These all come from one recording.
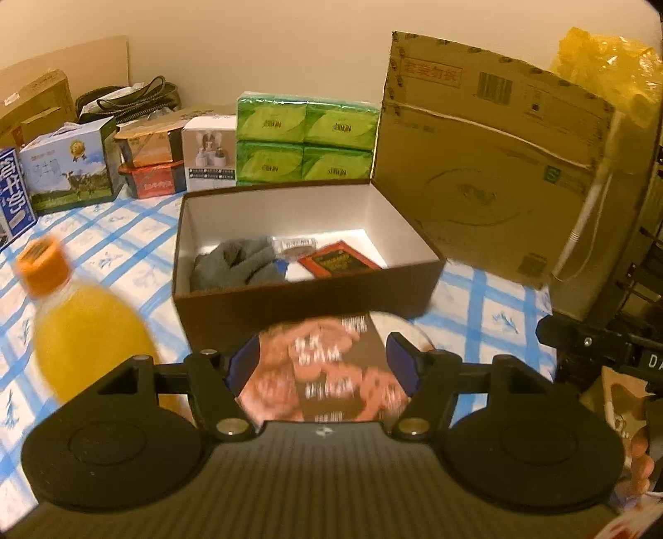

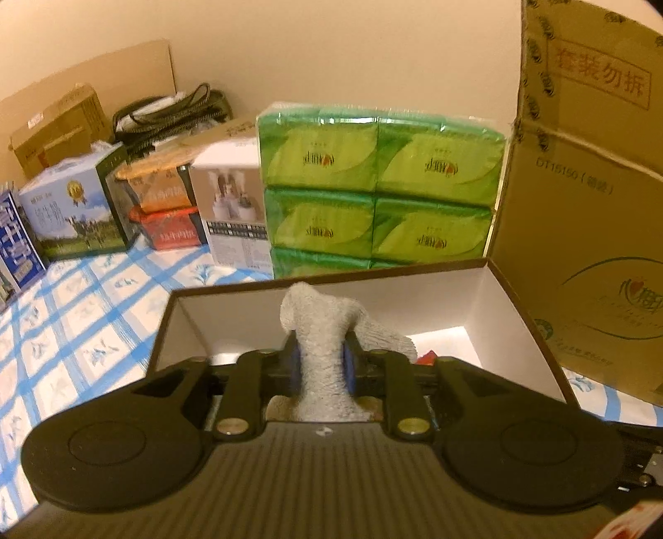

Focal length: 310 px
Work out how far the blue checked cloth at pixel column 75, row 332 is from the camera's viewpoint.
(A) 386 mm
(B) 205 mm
(A)
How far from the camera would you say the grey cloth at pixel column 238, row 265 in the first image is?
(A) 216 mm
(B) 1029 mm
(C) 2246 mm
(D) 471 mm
(D)
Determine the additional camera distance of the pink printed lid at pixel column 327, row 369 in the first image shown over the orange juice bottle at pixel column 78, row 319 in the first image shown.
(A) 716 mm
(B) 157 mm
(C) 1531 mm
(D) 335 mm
(B)
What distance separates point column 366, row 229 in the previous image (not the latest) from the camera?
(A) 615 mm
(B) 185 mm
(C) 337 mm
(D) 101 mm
(A)
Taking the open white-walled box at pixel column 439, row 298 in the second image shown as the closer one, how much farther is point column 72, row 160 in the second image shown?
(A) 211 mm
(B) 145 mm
(B)
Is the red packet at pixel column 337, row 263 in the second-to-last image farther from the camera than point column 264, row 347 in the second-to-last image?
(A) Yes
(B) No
(A)
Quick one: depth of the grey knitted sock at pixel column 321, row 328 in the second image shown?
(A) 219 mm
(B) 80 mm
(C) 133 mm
(C)
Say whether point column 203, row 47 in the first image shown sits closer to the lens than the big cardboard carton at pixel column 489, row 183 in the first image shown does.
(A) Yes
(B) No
(B)
